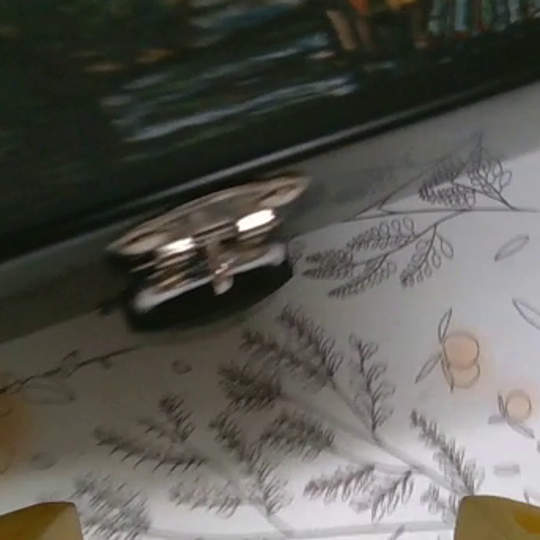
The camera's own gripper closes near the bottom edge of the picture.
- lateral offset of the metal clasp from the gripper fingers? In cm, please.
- left by 0.8cm
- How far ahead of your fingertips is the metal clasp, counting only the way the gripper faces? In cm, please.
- about 0.6cm
